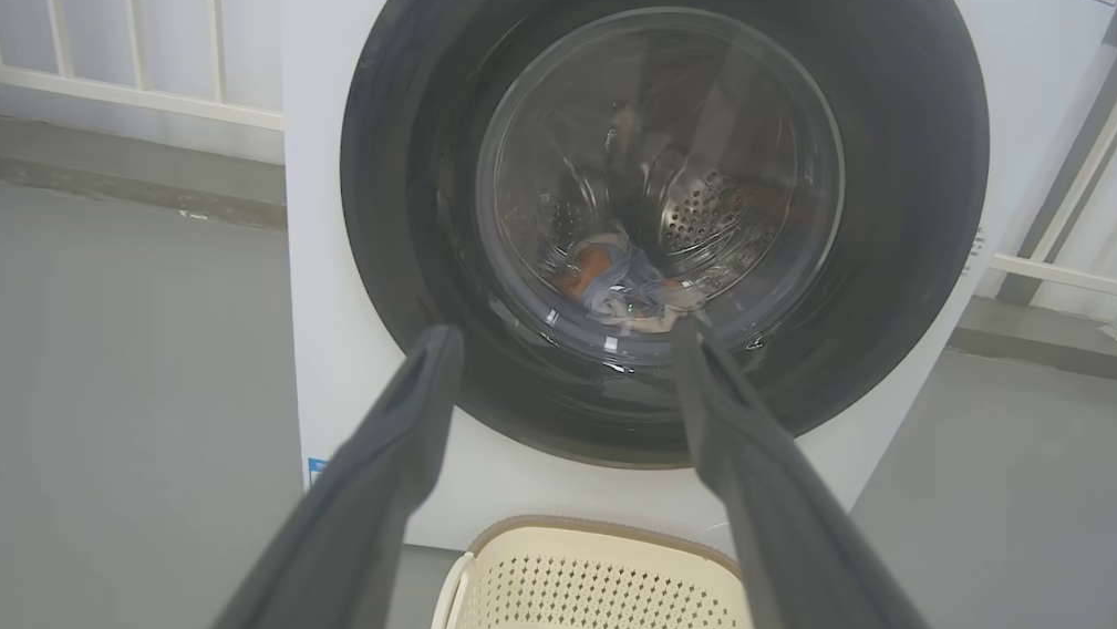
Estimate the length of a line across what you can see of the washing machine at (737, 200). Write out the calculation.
Actual size ~ 57.5 cm
Edge pixels: (288, 200), (1019, 200)
Apparent size = 1019 - 288 = 731 px
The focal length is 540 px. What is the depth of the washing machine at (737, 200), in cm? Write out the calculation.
Depth = focal length * actual size / apparent size = 540 * 57.5 / 731 = 42.5 cm
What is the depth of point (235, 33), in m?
1.116
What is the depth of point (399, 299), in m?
0.423
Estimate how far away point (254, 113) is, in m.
1.188
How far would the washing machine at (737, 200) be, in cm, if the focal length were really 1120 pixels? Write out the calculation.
Depth = focal length * actual size / apparent size = 1120 * 57.5 / 731 = 88.1 cm
